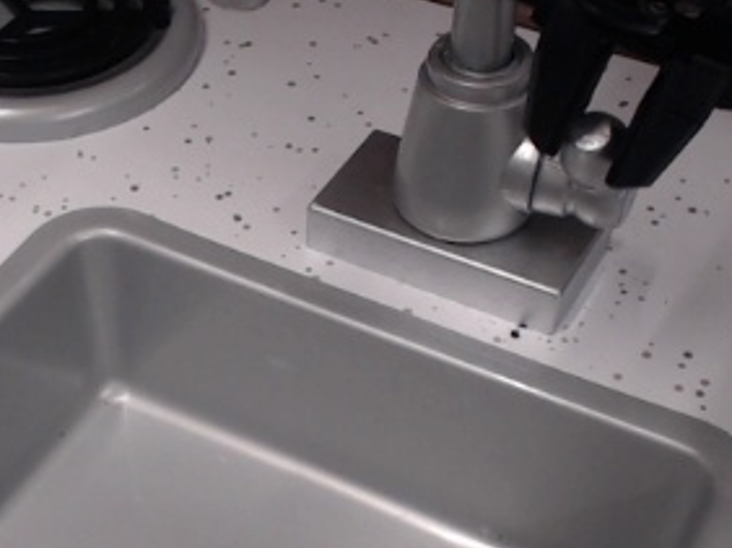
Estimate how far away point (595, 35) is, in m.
0.404
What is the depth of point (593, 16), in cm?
40.2
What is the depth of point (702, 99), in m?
0.403
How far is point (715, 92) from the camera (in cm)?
39.9
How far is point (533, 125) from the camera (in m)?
0.437
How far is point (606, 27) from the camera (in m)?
0.403
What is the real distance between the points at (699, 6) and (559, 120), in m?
0.054
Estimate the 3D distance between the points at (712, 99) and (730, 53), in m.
0.012
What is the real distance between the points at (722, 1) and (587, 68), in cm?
4.1
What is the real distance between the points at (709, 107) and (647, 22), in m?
0.027
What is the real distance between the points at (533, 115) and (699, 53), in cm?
5.0
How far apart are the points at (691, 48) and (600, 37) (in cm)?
2.3
